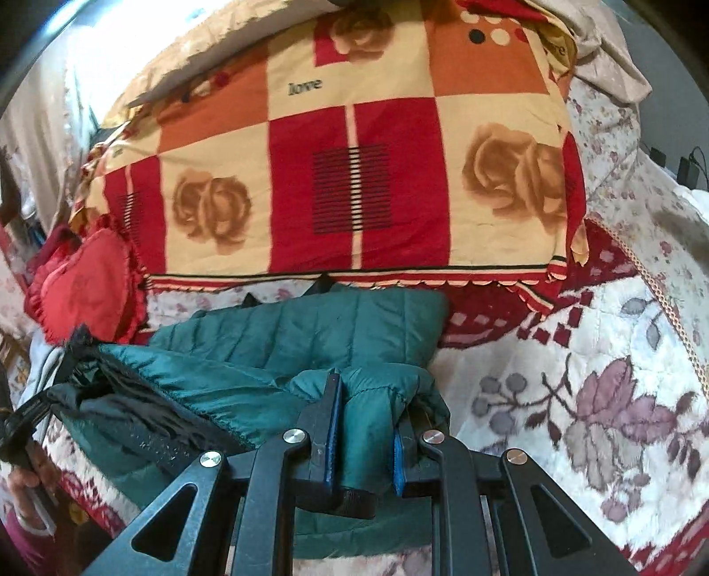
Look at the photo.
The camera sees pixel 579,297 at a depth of 257 millimetres.
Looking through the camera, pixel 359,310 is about 299 millimetres away.
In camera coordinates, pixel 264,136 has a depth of 359 millimetres.
